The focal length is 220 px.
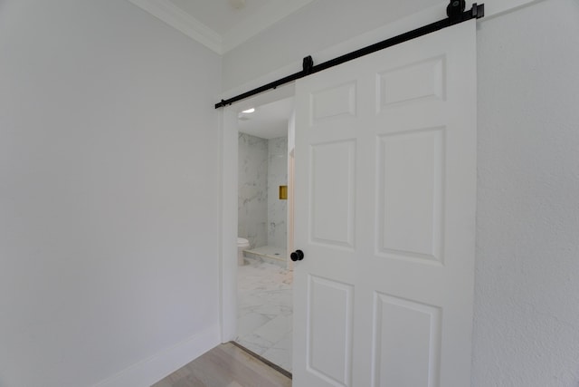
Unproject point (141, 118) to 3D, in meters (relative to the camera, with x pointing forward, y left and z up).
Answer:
(1.52, 1.01, 0.51)

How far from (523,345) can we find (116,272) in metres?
2.09

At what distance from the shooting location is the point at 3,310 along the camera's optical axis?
106 cm

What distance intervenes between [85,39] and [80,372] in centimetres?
192

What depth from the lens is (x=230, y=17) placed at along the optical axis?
66.4 inches

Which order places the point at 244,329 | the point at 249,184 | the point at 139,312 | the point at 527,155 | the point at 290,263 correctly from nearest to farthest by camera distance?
1. the point at 527,155
2. the point at 139,312
3. the point at 244,329
4. the point at 290,263
5. the point at 249,184

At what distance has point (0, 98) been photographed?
1044mm

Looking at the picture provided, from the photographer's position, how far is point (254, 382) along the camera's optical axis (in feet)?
5.14

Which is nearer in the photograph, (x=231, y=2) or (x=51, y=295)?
(x=51, y=295)

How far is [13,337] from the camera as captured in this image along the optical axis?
1.09m

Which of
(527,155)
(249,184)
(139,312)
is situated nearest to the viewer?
(527,155)

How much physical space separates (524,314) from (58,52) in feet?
8.24

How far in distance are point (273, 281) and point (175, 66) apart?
9.82ft

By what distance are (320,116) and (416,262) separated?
0.92 m

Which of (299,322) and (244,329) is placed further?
(244,329)

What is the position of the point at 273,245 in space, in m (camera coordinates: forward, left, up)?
(5.32, 0.38, -1.24)

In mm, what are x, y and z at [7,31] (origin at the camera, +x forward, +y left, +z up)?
(1067, 1353, 778)

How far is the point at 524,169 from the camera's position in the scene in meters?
0.87

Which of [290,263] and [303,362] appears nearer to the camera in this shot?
[303,362]

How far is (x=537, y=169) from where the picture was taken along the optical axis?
847 millimetres

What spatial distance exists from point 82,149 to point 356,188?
5.17 ft

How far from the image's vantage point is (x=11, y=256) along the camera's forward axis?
3.54 feet

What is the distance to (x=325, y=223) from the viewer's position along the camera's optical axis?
130 centimetres
